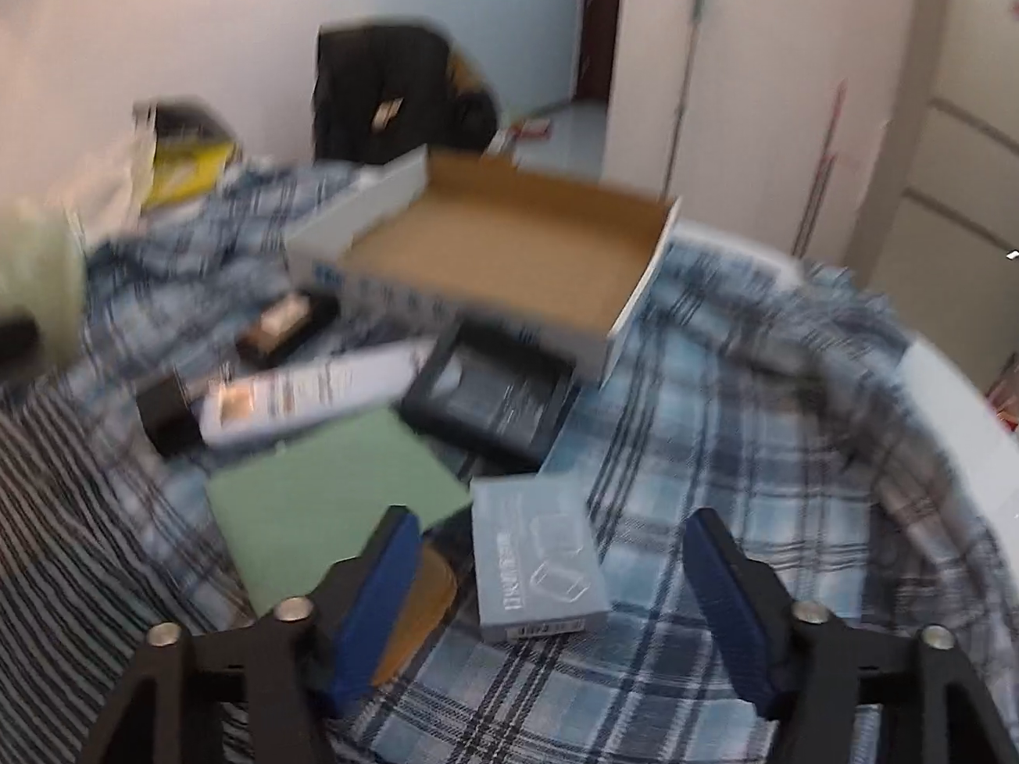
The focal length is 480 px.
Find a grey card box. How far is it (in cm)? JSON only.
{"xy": [538, 568], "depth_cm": 16.6}
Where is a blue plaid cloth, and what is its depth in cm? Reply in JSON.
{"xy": [611, 755], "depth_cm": 13.2}
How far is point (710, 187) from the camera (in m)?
1.492
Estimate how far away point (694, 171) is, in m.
1.483
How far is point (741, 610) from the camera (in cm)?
7.5
